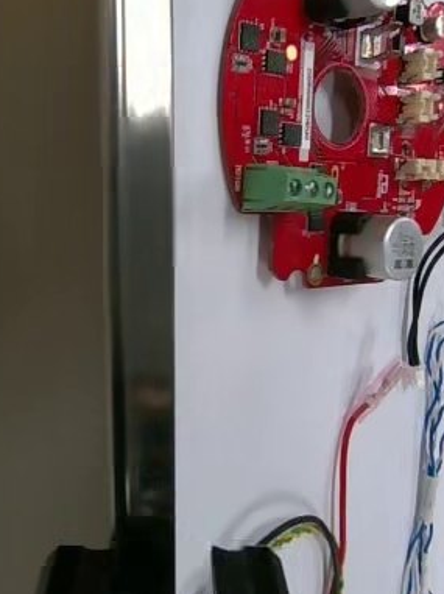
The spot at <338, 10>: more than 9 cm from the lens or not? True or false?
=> true
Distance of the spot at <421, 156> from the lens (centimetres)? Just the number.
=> 19.8
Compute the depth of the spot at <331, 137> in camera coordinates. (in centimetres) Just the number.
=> 17.5
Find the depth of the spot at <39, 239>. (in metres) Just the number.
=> 0.132
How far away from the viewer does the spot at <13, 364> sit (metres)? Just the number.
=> 0.132
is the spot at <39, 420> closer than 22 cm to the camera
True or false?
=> true
